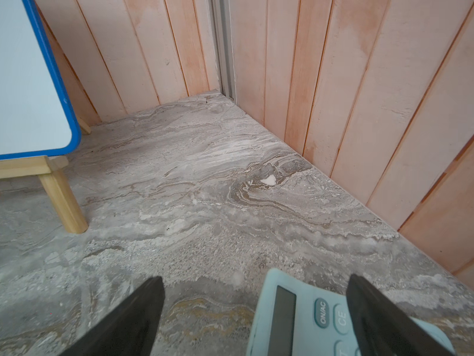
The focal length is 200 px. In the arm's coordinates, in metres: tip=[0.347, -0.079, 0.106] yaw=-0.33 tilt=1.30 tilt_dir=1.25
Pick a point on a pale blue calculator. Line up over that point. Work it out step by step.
Pale blue calculator: pixel (291, 320)
Where the gripper would land: (263, 323)
Offset right in the picture ≈ 0.019 m
Offset up in the picture ≈ 0.002 m
Picture right, in the arm's axes = (cos(yaw), sin(yaw)) = (cos(-0.33), sin(-0.33)) = (0.946, -0.324)
Picture up, in the arm's axes = (-sin(yaw), cos(yaw)) = (0.324, 0.946)
Move = offset right × picture right + offset up × picture up = 0.019 × (0.946, -0.324) + 0.002 × (0.324, 0.946) = (0.019, -0.004) m
Goal = tip + move = (0.347, -0.079) + (0.019, -0.004) = (0.366, -0.083) m
Distance to move = √(0.019² + (-0.004)²) = 0.019 m
Lined up to begin with (within 0.02 m)? 0.019 < 0.02, so yes
